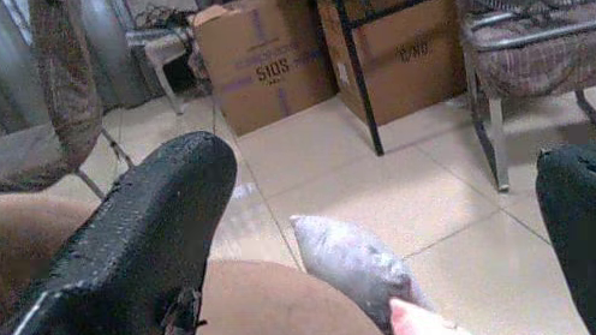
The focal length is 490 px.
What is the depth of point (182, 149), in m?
0.092
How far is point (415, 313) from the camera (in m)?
0.670
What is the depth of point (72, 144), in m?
1.345
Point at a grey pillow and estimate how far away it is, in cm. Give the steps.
Pixel: (341, 253)
Edges: (340, 290), (380, 240)
Size in the image = √((380 - 340)² + (290 - 240)²) = 64 px
Real size ≈ 10.1 cm
Depth = focal length · real size / size in the image = 490 · 10.1 / 64 = 77.3 cm
